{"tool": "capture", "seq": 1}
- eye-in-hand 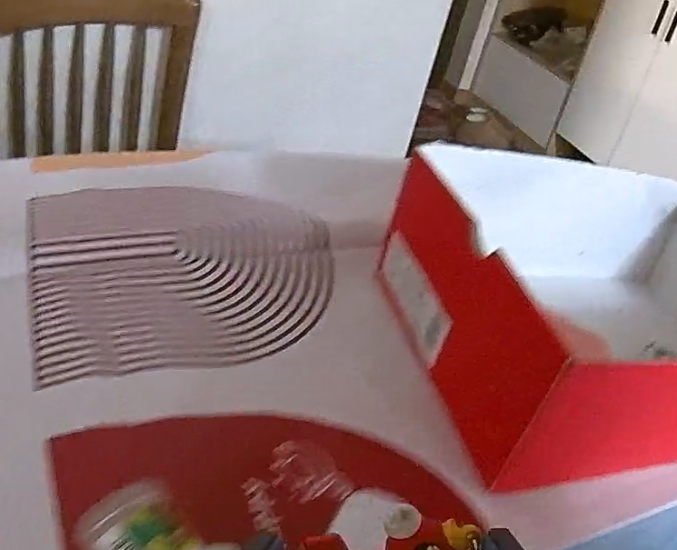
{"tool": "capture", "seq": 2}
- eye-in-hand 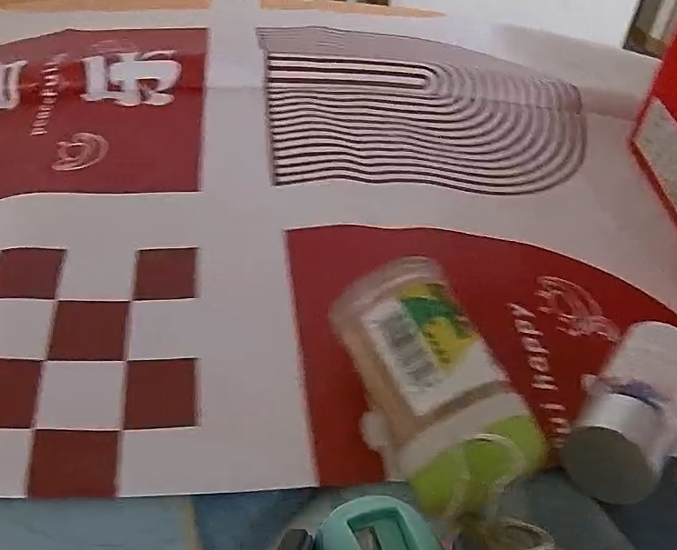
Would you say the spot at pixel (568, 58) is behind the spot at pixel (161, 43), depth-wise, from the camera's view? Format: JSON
{"answer": true}
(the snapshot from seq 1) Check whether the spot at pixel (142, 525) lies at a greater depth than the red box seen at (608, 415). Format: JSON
{"answer": false}
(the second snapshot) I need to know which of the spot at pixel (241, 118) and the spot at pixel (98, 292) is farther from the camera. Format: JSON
{"answer": "spot at pixel (241, 118)"}
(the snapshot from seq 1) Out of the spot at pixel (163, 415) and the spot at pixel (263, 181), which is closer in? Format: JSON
{"answer": "spot at pixel (163, 415)"}
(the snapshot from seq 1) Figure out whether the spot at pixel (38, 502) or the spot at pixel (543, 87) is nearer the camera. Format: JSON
{"answer": "spot at pixel (38, 502)"}
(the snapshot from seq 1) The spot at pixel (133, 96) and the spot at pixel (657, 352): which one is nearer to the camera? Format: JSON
{"answer": "spot at pixel (657, 352)"}
